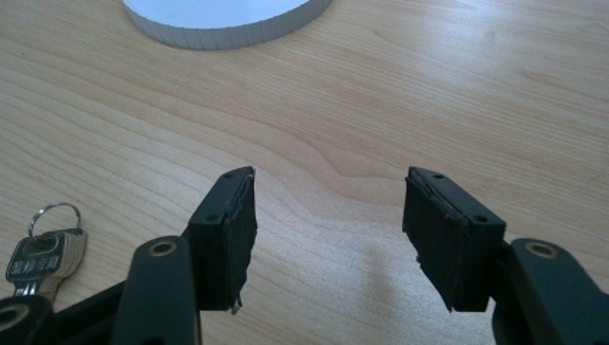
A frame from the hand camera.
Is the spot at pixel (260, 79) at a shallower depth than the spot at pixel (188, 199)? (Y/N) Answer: N
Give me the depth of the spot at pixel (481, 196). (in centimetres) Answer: 14.6 cm, roughly.
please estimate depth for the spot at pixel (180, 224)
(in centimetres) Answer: The camera is 14.6 cm from the spot at pixel (180, 224).
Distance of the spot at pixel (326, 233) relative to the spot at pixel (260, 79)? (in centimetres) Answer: It comes to 10.4 cm.
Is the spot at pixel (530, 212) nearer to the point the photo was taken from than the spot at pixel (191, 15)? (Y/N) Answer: Y
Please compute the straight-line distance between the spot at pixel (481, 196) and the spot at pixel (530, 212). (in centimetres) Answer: It's about 2.2 cm.
